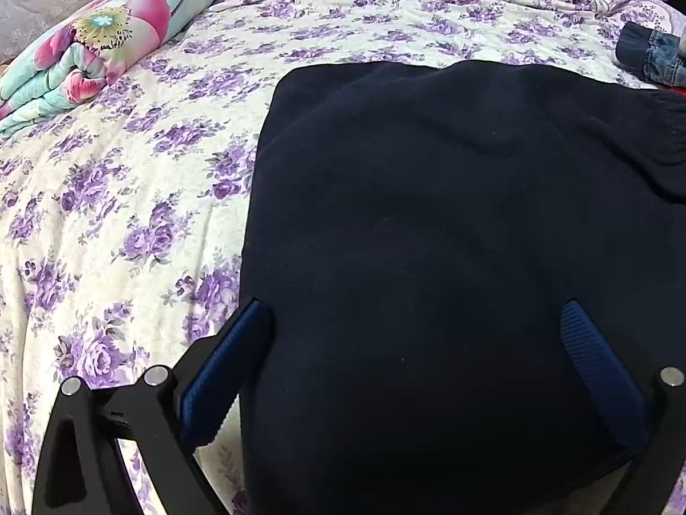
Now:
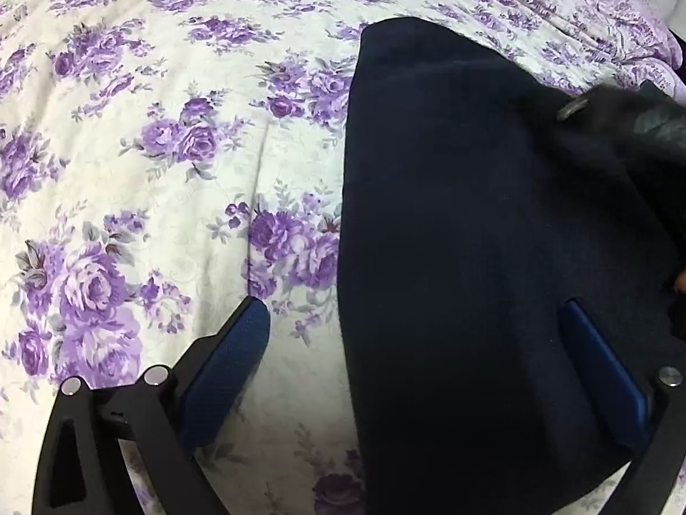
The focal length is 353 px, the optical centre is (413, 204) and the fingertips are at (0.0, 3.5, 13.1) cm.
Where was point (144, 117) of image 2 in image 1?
[125, 229]
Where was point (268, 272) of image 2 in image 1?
[205, 319]
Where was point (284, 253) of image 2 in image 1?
[215, 302]
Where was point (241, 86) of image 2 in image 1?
[192, 183]
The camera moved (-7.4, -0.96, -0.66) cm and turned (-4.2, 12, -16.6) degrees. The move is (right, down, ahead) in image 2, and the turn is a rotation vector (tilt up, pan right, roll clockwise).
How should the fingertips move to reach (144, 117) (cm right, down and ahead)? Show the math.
Same point in image 1: (125, 229)
Lens distortion: too large to triangulate
Estimated depth ≈ 12.8 cm
Right of the camera ≈ -12.8 cm
Down from the camera ≈ -4.2 cm
Offset = (right, down, depth) - fingertips = (-12.8, -4.2, 12.8) - (0.0, 3.5, 13.1) = (-12.8, -7.7, -0.3) cm
Between the fingers? no
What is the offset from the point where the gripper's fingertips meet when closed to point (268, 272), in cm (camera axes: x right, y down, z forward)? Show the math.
Same point in image 1: (205, 319)
Lens distortion: too large to triangulate
Estimated depth ≈ 11.2 cm
Right of the camera ≈ -5.0 cm
Down from the camera ≈ 2.3 cm
Offset = (right, down, depth) - fingertips = (-5.0, 2.3, 11.2) - (0.0, 3.5, 13.1) = (-5.0, -1.2, -1.9) cm
Between the fingers? maybe
